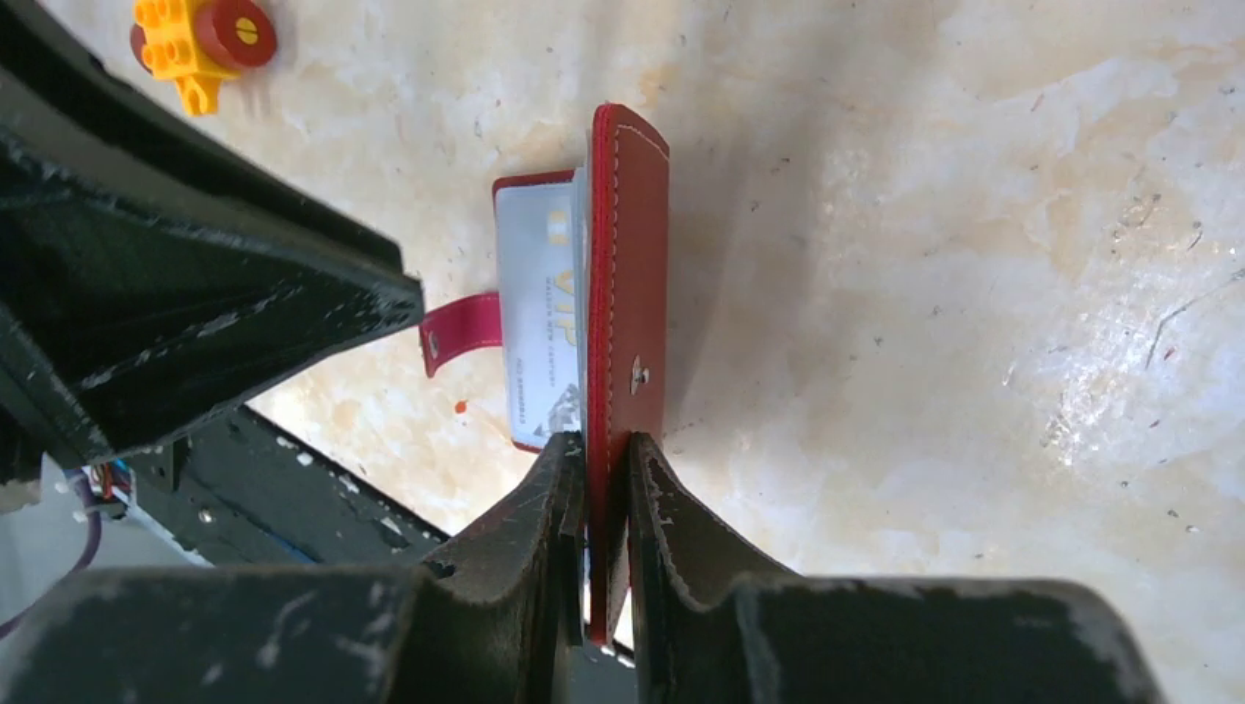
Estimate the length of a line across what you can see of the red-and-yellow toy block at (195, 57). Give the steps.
Physical size ~ 5.4 cm
Opposite edges: (137, 57), (270, 57)
Size in pixels = 270 - 137 = 133 px
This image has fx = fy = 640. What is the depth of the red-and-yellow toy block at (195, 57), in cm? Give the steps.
Distance from the camera = focal length * physical size / size in pixels = 640 * 5.4 / 133 = 26.0 cm
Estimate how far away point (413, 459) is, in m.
0.293
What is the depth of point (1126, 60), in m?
0.149
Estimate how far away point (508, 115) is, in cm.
22.7
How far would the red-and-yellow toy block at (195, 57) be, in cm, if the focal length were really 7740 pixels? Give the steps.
Distance from the camera = focal length * physical size / size in pixels = 7740 * 5.4 / 133 = 314.3 cm
